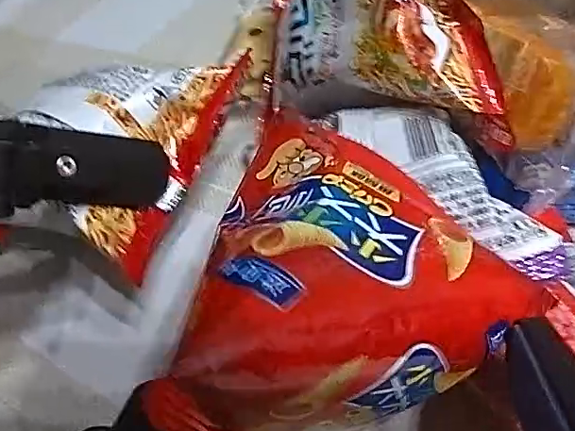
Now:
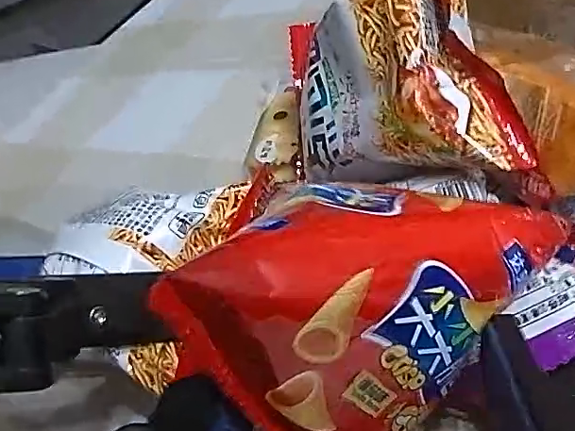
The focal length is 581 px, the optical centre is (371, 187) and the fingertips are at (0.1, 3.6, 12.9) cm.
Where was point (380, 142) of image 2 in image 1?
[355, 67]
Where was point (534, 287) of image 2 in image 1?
[485, 224]
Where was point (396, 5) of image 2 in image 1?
out of view
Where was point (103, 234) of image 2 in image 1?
[78, 96]
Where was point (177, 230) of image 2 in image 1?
[152, 101]
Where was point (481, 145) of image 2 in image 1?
[453, 85]
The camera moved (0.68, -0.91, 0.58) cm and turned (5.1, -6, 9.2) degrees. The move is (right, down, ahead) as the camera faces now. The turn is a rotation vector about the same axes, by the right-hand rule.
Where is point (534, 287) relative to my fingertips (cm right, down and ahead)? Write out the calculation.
Match in image 1: (485, 224)
Lens distortion: too large to triangulate
Depth by eye ≈ 14.4 cm
Right of the camera ≈ 4.2 cm
Down from the camera ≈ 2.6 cm
From the fingertips = (right, down, depth) − fingertips = (4.2, 2.6, 14.4) − (0.1, 3.6, 12.9) = (4.1, -1.0, 1.5) cm
Would closing now pinch that exact spot? no
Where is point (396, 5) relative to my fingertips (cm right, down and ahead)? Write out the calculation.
Match in image 1: out of view, so can't triangulate
Depth by eye ≈ 15.1 cm
Right of the camera ≈ 0.7 cm
Down from the camera ≈ -4.9 cm
From the fingertips = (right, down, depth) − fingertips = (0.7, -4.9, 15.1) − (0.1, 3.6, 12.9) = (0.6, -8.5, 2.2) cm
Would closing now pinch that exact spot? no
